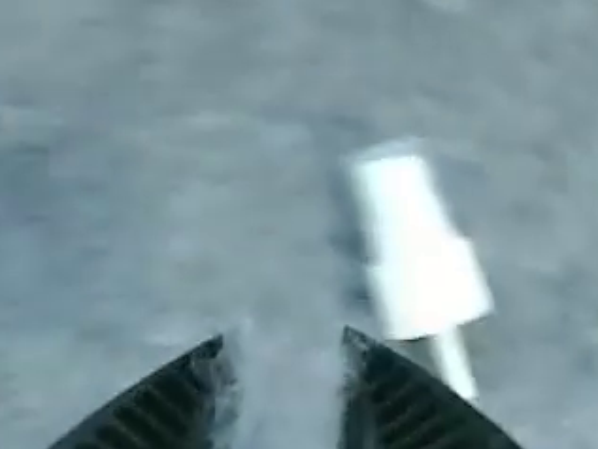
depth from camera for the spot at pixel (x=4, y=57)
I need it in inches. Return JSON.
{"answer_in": 8.1}
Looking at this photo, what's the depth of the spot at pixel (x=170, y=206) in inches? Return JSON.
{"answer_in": 8.0}
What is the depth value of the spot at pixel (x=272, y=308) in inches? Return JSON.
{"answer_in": 8.0}
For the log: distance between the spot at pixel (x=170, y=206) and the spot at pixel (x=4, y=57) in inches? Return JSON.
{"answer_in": 2.1}
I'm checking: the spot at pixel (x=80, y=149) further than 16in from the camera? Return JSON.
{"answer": false}
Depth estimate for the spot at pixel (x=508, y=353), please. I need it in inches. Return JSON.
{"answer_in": 7.7}
